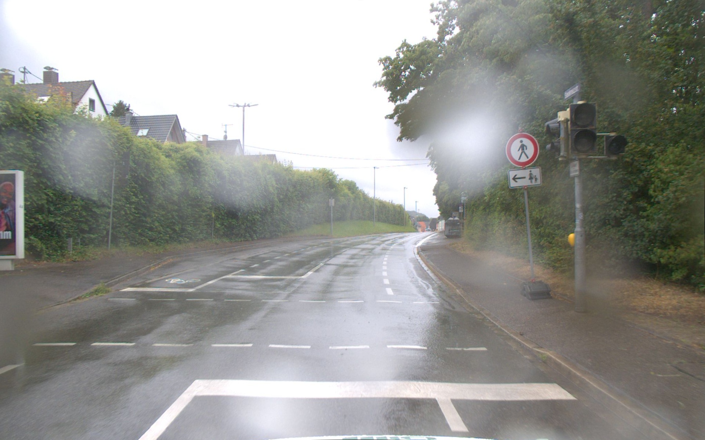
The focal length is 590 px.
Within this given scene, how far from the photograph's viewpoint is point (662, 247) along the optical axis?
10.1m

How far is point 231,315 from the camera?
3137 centimetres

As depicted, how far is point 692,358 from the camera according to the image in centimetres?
602

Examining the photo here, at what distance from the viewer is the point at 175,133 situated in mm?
62318

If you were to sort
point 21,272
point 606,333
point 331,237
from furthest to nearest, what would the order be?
1. point 331,237
2. point 21,272
3. point 606,333

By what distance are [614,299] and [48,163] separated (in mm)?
14057

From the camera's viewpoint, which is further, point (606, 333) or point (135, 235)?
point (135, 235)

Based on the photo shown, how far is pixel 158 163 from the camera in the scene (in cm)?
2262

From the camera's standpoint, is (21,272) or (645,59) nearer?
(645,59)

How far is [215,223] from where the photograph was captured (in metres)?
30.2

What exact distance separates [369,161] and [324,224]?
43.9m

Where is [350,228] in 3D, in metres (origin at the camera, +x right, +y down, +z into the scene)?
(-0.77, 1.20, 61.11)

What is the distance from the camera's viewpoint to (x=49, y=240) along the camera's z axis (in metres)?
16.8

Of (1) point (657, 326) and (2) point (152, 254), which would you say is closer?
(1) point (657, 326)

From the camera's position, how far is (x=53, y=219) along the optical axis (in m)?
16.5

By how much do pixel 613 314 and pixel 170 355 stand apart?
6.14 metres

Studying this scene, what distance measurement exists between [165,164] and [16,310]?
14446 millimetres

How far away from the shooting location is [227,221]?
103 feet

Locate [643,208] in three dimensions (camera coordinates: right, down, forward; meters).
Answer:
(5.23, -0.15, 10.87)

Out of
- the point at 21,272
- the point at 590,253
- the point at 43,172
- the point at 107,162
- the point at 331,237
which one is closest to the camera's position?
the point at 590,253

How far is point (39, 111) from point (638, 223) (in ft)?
46.8

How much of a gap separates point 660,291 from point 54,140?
14.9 m

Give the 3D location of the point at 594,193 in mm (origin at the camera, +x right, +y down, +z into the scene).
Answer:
(4514, -429, 11316)
